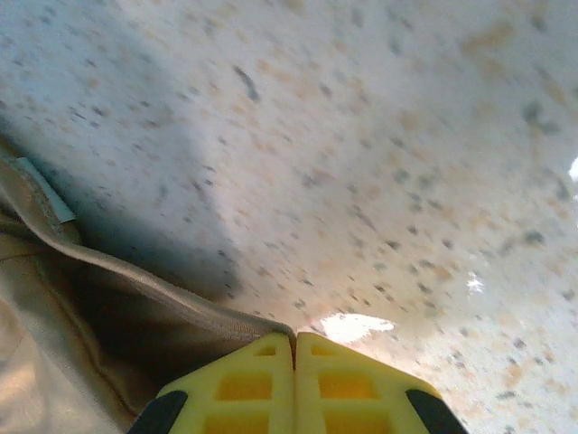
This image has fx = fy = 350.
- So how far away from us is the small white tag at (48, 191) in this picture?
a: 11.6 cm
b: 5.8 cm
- a: 11.6 cm
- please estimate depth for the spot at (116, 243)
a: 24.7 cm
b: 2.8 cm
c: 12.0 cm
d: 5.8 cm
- c: 12.0 cm
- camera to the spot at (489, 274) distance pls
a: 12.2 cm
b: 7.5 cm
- b: 7.5 cm
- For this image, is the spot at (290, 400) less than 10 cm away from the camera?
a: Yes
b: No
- a: Yes
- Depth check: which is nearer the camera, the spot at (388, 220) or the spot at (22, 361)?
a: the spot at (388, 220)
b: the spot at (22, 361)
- a: the spot at (388, 220)
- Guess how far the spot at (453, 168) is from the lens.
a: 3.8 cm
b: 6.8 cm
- b: 6.8 cm
